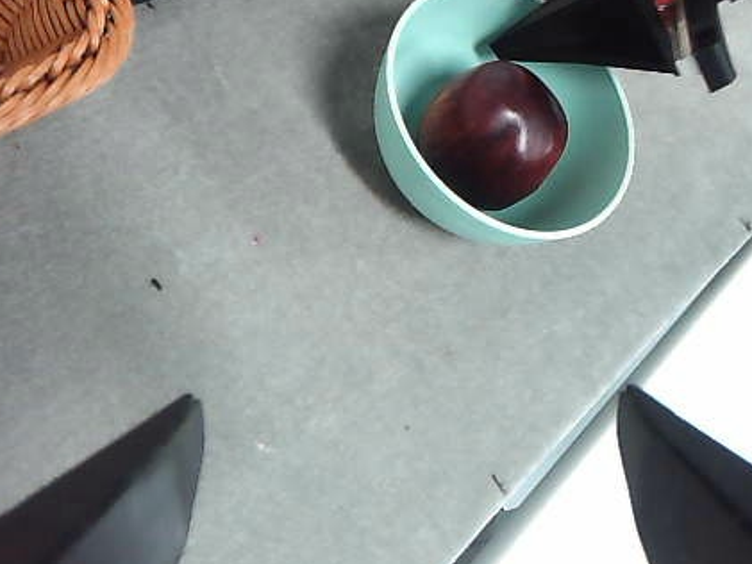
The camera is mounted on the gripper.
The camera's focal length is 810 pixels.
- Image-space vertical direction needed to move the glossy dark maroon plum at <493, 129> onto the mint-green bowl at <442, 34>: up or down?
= up
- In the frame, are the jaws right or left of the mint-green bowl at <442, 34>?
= left
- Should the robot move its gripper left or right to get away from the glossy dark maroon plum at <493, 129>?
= left
